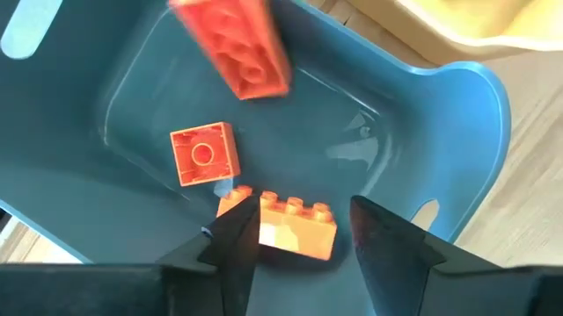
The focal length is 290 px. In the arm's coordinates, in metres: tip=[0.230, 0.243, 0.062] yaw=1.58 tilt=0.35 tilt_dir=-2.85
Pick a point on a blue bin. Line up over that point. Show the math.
Blue bin: at (385, 130)
Going straight down, the gripper lands at: (311, 189)
Offset right in the image ≈ 0.045 m
Offset up in the image ≈ 0.037 m
Image right, in the arm's axes = (cos(yaw), sin(yaw)) = (cos(1.58), sin(1.58)) = (-0.009, 1.000)
Image up, in the arm's axes = (-sin(yaw), cos(yaw)) = (-1.000, -0.009)
Move = offset right × image right + offset up × image up = 0.045 × (-0.009, 1.000) + 0.037 × (-1.000, -0.009) = (-0.037, 0.045) m
Target = tip + move = (0.230, 0.243) + (-0.037, 0.045) = (0.193, 0.288) m
Length of the move = √((-0.037)² + 0.045²) = 0.058 m
Lined up to begin with (within 0.02 m)? 0.058 ≥ 0.02, so no
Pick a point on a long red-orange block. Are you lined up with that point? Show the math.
Long red-orange block: at (297, 227)
Going straight down, the gripper lands at: (311, 189)
Offset right in the image ≈ -0.007 m
Offset up in the image ≈ -0.018 m
Image right, in the arm's axes = (cos(yaw), sin(yaw)) = (cos(1.58), sin(1.58)) = (-0.009, 1.000)
Image up, in the arm's axes = (-sin(yaw), cos(yaw)) = (-1.000, -0.009)
Move = offset right × image right + offset up × image up = -0.007 × (-0.009, 1.000) + (-0.018) × (-1.000, -0.009) = (0.018, -0.007) m
Target = tip + move = (0.230, 0.243) + (0.018, -0.007) = (0.248, 0.236) m
Length of the move = √(0.018² + (-0.007)²) = 0.019 m
Lined up (within 0.02 m)? 0.019 < 0.02, so yes
